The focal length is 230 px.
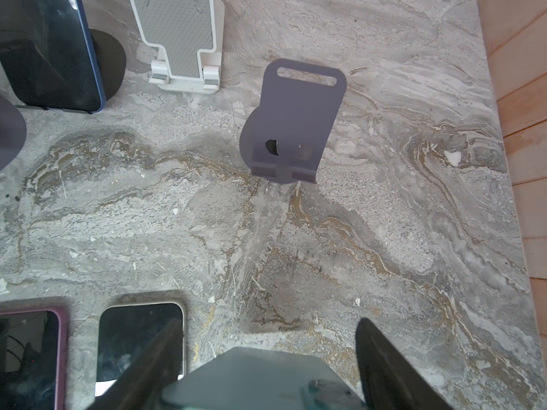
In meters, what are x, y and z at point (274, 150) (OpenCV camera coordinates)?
(0.000, -0.044, 0.197)

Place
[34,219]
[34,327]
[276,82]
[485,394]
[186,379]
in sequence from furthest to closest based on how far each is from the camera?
[485,394], [34,219], [34,327], [276,82], [186,379]

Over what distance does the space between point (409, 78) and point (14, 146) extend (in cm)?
42.8

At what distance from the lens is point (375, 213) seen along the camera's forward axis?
249mm

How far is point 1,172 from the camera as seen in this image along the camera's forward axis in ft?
0.68

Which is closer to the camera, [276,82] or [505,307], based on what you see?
[276,82]

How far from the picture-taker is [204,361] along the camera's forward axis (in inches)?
8.09

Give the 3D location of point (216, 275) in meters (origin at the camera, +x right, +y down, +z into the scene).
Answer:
(-0.055, 0.063, 0.218)

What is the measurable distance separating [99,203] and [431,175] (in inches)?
13.76

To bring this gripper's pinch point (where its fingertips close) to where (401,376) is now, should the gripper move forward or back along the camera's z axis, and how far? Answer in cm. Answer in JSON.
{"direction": "back", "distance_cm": 3.0}

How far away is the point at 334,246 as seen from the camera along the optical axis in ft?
0.78

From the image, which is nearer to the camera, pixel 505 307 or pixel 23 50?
pixel 23 50

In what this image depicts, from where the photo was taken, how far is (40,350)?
183mm

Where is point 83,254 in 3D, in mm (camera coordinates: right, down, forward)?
(-174, 42, 206)

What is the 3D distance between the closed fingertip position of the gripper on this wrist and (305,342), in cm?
14.8

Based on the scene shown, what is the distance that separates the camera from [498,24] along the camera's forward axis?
0.35 m

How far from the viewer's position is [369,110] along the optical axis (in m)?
0.27

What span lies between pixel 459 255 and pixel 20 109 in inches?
18.56

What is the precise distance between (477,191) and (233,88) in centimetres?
29.8

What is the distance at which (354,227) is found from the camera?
0.24 meters

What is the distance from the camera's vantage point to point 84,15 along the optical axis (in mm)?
170

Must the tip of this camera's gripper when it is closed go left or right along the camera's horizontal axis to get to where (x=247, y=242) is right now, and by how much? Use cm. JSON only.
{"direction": "left", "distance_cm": 2.3}

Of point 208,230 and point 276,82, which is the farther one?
point 208,230

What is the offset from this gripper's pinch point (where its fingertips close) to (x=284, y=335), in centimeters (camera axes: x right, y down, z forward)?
(1.3, 6.6, 12.3)

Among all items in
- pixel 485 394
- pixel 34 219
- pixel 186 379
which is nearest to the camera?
pixel 186 379

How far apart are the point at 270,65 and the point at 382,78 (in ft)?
0.63

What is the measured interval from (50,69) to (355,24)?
12.64 inches
